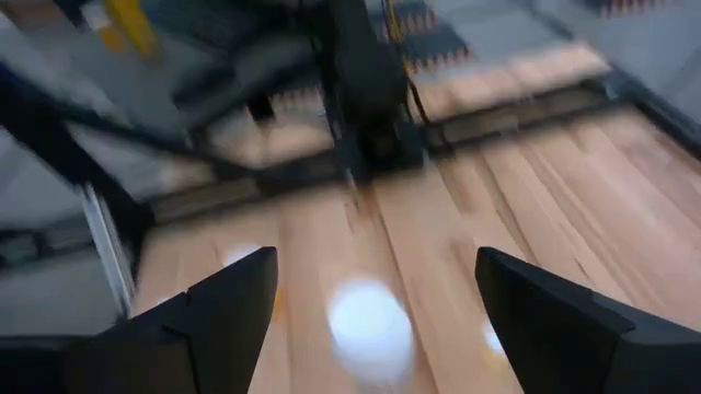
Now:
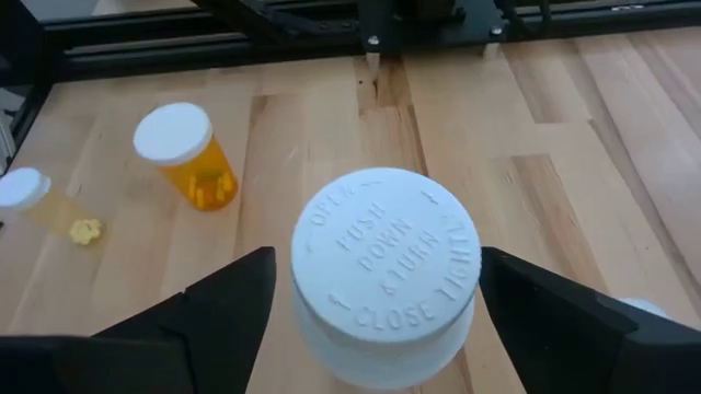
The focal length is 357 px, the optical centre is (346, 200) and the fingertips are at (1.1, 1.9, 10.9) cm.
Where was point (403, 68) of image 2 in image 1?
[373, 190]
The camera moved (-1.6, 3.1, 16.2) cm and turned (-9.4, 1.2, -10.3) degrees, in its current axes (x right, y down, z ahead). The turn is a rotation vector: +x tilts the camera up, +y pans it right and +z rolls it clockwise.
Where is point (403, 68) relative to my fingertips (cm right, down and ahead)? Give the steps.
Same point in image 1: (373, 190)
Lens distortion: small
Corrected for the turn = (373, 190) rotated by (9.4, -1.2, 10.3) degrees = (373, 135)
Parallax in y = 135 − 68 = 67 px
Pixels from centre = 135 − 200 = -65 px
Depth = (focal length × move down − pixels from centre × move ahead) ÷ parallax = (357 × 3.1 − (-65) × 16.2) ÷ 67 = (1106.7 − (-1053)) ÷ 67 = 2159.7 ÷ 67 = 32.2 cm
Right of the camera = (x − centre x) × depth ÷ focal length = (403 − 346) × 32.2 ÷ 357 = 5.1 cm
Down from the camera = (y − centre y) × depth ÷ focal length = (68 − 200) × 32.2 ÷ 357 = -11.9 cm
From the fingertips = (right, down, depth) − fingertips = (5.1, -11.9, 32.2) − (1.1, 1.9, 10.9) = (4.0, -13.8, 21.3) cm
Would closing now pinch that exact spot? no
